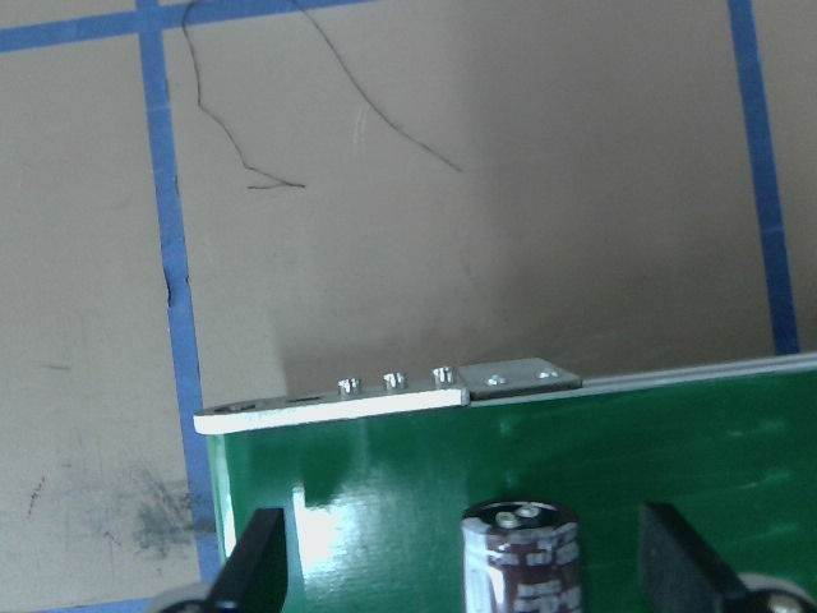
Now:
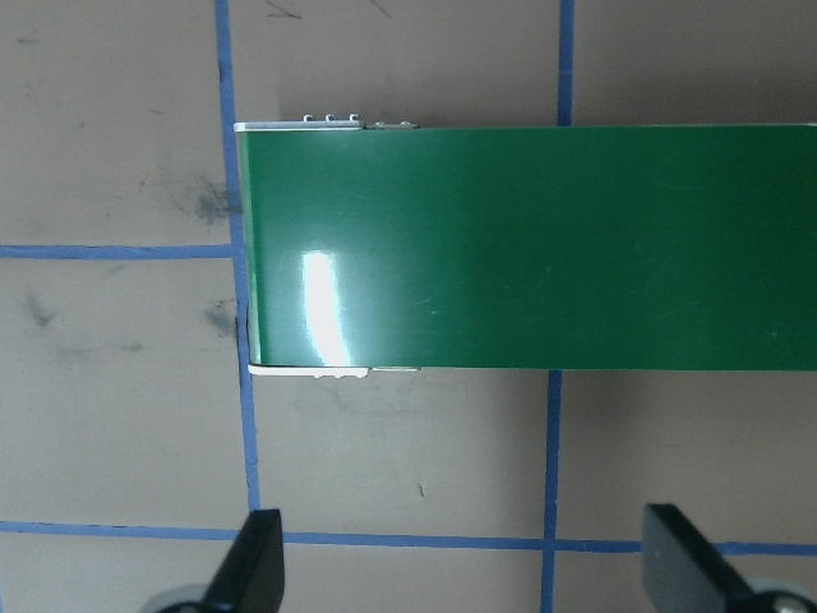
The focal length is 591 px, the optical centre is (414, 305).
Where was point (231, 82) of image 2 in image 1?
[189, 304]
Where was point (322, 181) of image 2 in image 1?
[390, 519]
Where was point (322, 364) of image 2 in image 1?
out of view
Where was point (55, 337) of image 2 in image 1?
out of view
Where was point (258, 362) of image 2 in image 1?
out of view
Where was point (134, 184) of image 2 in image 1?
[20, 498]
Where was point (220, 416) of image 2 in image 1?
out of view
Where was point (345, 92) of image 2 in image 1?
[391, 302]
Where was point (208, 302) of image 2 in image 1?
out of view
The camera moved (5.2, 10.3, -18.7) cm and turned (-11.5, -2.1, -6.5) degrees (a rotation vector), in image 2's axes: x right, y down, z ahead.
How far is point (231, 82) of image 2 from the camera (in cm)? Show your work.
Same point in image 1: (189, 304)
Lens distortion: small
With the camera's turn undone = (189, 304) rotated by (11.5, 2.1, 6.5) degrees = (217, 160)
Disparity in y = 160 − 82 = 78 px
Pixels from centre = 160 − 305 = -145 px
Depth = (focal length × move down − pixels from centre × move ahead) / disparity = (591 × 10.3 − (-145) × (-18.7)) / 78 = (6087.3 − 2711.5) / 78 = 3375.8 / 78 = 43.3 cm
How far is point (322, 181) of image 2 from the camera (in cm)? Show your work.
Same point in image 1: (390, 519)
Lens distortion: small
With the camera's turn undone = (390, 519) rotated by (11.5, 2.1, 6.5) degrees = (396, 390)
Disparity in y = 390 − 181 = 209 px
Pixels from centre = 390 − 305 = 85 px
Depth = (focal length × move down − pixels from centre × move ahead) / disparity = (591 × 10.3 − 85 × (-18.7)) / 209 = (6087.3 − (-1589.5)) / 209 = 7676.8 / 209 = 36.7 cm
